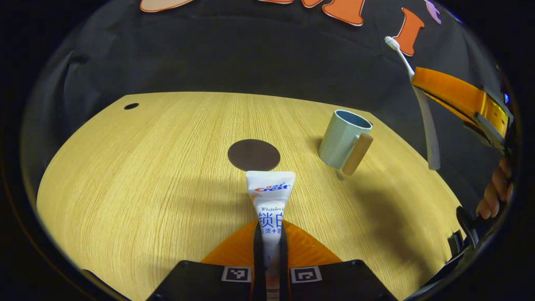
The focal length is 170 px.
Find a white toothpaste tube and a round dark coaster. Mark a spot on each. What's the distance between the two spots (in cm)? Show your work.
White toothpaste tube: at (271, 200), depth ≈ 14.5 cm
Round dark coaster: at (254, 155), depth ≈ 32.7 cm
Difference in the image plane ≈ 5.3 cm
Depth difference = 32.7 - 14.5 = 18.2 cm
Distance = √(difference in the image plane² + depth difference²) = √(5.3² + 18.2²) = 19.0 cm
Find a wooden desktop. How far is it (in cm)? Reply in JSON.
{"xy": [145, 178], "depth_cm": 22.3}
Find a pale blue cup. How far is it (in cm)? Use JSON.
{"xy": [344, 137], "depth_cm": 29.5}
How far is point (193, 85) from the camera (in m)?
0.499
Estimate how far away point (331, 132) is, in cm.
32.1
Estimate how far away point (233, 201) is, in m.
0.232
